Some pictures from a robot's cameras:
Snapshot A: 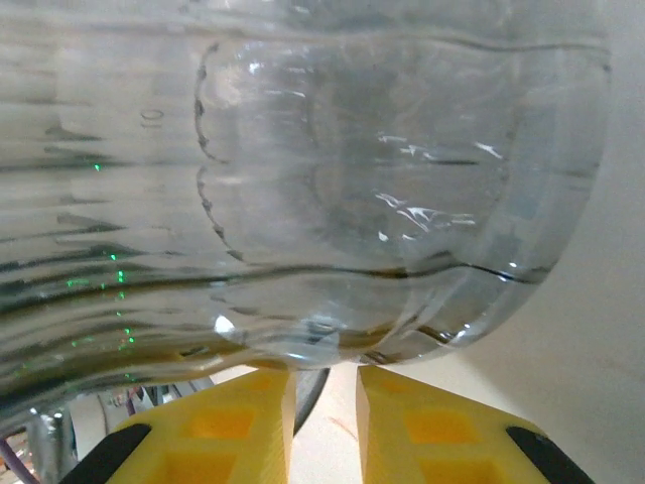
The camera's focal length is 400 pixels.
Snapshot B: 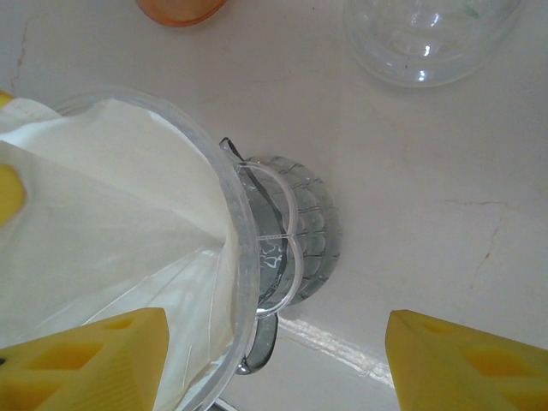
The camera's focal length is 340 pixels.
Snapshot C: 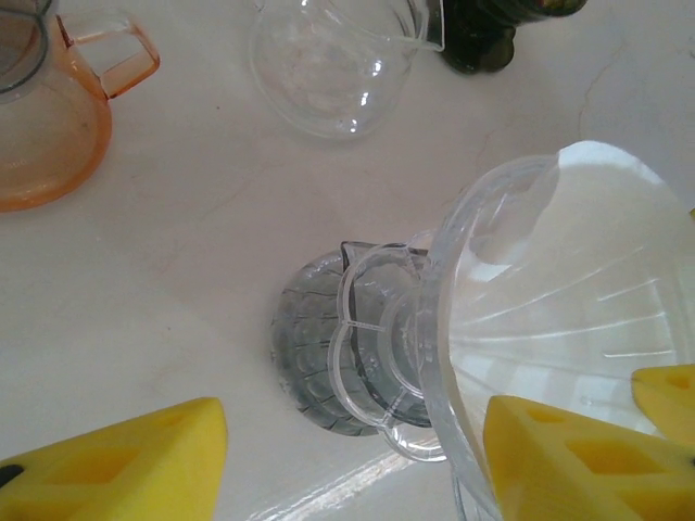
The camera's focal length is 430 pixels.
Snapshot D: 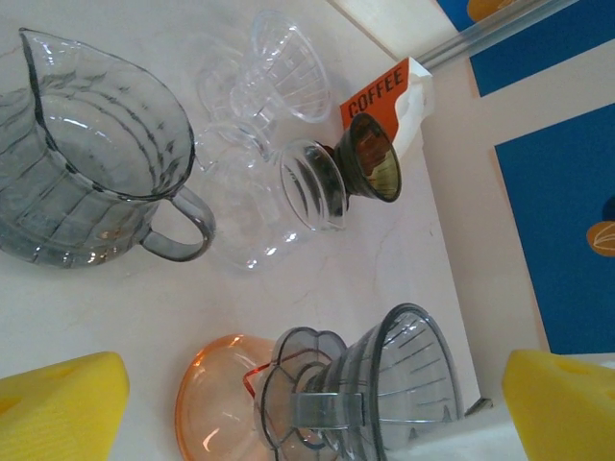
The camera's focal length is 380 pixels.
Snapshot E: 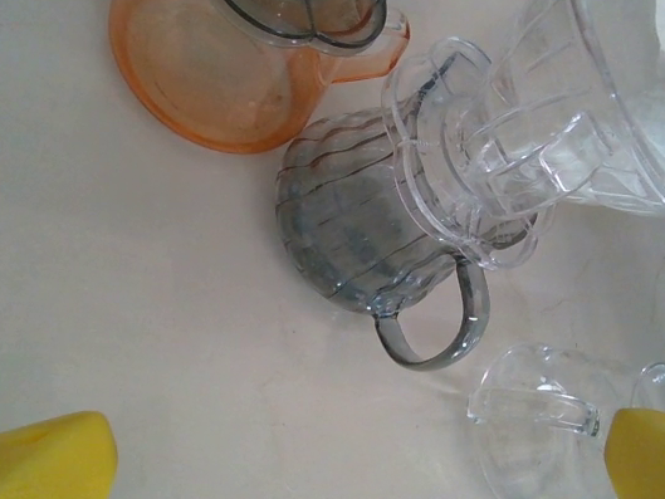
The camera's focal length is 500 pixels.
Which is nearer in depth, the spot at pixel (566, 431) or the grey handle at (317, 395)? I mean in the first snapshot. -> The spot at pixel (566, 431)
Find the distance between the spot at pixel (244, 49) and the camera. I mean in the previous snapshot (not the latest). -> About 0.419 m
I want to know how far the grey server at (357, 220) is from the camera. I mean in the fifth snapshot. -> About 0.206 m
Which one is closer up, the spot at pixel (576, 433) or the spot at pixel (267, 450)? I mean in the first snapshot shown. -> The spot at pixel (267, 450)
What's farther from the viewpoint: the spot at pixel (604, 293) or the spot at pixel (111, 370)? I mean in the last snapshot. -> The spot at pixel (604, 293)
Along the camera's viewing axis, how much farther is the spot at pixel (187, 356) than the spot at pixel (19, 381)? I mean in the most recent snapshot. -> About 0.033 m
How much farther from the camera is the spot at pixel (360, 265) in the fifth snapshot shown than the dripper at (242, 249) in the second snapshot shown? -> 0.131 m
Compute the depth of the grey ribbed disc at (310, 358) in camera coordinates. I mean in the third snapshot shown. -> About 0.219 m
